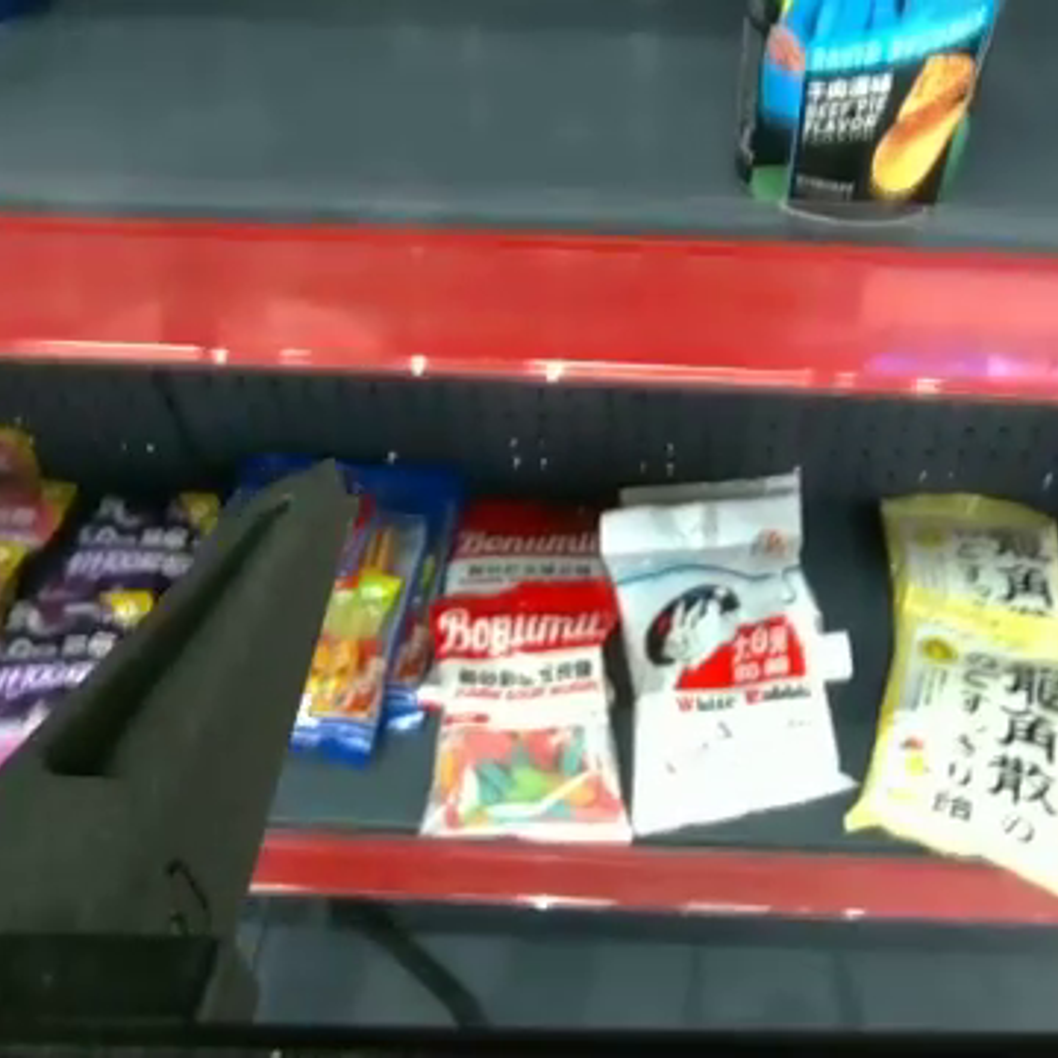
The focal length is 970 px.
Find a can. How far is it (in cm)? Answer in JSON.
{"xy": [868, 107], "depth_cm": 24.4}
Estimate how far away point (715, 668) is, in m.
0.620
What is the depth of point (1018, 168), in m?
0.289
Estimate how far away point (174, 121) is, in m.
0.311
